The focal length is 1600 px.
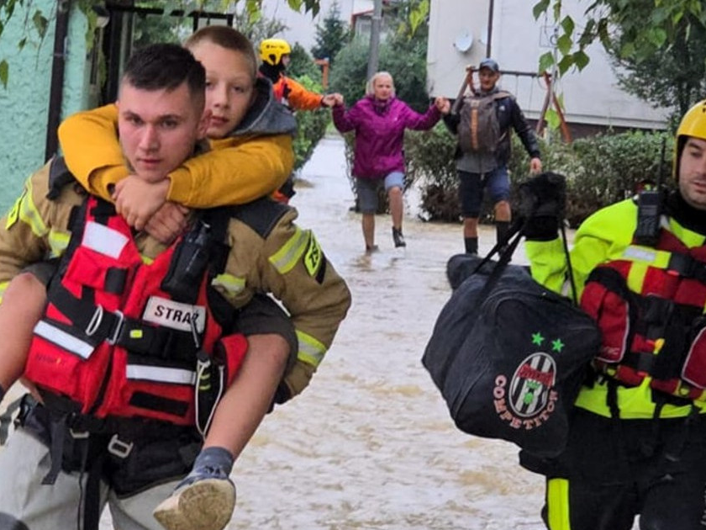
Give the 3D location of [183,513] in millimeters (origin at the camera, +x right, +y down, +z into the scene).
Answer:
(-322, 473, 3045)

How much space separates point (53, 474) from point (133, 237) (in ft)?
1.75

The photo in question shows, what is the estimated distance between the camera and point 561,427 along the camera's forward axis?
4.12 metres

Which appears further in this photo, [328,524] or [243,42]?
[328,524]

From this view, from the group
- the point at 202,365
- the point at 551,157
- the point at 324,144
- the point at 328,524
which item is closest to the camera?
the point at 202,365

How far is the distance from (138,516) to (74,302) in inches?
20.2

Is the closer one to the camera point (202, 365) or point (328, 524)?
point (202, 365)

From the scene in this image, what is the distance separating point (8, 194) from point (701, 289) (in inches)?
312

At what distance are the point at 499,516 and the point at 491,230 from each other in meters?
12.3

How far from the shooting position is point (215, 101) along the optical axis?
12.3 ft

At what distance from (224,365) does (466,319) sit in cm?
94

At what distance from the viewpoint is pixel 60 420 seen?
3437 millimetres

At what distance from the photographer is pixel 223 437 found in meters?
3.35

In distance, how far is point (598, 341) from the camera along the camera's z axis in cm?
421

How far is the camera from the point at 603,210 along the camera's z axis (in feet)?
14.8

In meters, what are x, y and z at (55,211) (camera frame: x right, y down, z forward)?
(-0.66, -0.12, 3.54)

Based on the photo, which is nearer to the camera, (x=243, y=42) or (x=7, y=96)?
(x=243, y=42)

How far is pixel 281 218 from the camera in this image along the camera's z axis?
11.8ft

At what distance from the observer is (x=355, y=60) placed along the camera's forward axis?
175ft

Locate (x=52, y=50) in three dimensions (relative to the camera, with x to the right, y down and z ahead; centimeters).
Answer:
(-211, -150, 1125)

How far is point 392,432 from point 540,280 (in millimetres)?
3078

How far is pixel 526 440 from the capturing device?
4069 millimetres

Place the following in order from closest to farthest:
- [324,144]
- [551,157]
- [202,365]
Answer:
[202,365]
[551,157]
[324,144]
